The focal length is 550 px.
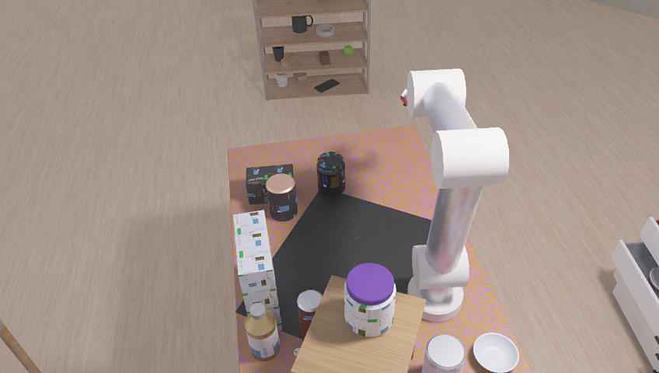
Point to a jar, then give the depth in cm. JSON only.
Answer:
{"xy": [369, 299], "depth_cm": 90.5}

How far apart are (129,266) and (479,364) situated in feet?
5.388

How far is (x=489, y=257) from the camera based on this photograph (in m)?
2.273

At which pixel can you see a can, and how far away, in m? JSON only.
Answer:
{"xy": [281, 197], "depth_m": 1.371}

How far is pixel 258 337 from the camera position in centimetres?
108.2

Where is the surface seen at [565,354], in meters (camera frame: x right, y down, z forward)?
(0.834, 0.595, 1.942)

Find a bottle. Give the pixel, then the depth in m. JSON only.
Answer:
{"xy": [262, 333], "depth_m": 1.077}

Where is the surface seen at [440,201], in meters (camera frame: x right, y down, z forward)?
(0.193, 0.026, 0.959)

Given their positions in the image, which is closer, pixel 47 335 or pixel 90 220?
pixel 47 335

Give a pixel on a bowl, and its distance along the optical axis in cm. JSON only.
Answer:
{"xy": [496, 353], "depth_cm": 113.6}

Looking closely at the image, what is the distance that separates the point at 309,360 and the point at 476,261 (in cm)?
55.0

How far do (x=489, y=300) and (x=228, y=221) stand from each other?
1.489 meters

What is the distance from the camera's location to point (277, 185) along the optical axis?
54.22 inches

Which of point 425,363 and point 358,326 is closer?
point 358,326

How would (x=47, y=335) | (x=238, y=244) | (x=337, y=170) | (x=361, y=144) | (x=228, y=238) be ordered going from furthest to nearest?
(x=228, y=238) → (x=47, y=335) → (x=361, y=144) → (x=337, y=170) → (x=238, y=244)

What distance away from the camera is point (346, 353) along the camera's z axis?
3.128 feet

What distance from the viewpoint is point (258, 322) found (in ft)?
3.516

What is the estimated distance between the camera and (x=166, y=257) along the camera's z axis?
2331 millimetres

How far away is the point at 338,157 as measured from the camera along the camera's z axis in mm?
1457

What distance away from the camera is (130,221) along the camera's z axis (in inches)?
98.15

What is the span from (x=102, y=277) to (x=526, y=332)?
1686 millimetres
